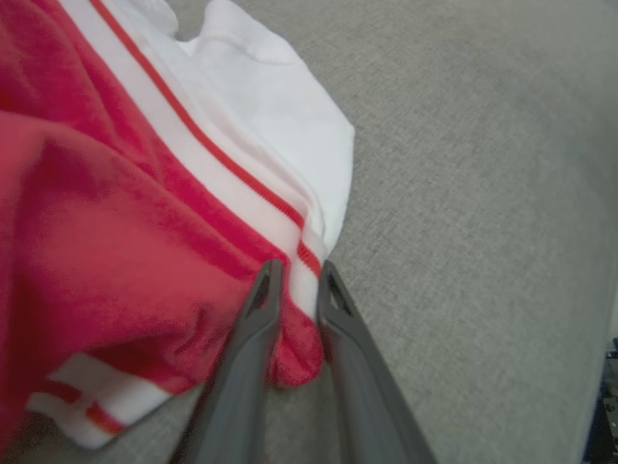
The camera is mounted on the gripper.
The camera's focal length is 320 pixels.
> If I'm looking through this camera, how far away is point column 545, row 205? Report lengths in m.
0.145 m.
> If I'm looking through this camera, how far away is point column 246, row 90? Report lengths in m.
0.127 m.
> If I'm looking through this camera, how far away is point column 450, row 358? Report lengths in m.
0.104 m.
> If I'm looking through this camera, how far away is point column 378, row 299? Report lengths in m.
0.107 m.
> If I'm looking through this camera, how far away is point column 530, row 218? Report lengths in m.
0.139 m.
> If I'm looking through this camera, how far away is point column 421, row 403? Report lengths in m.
0.095 m.
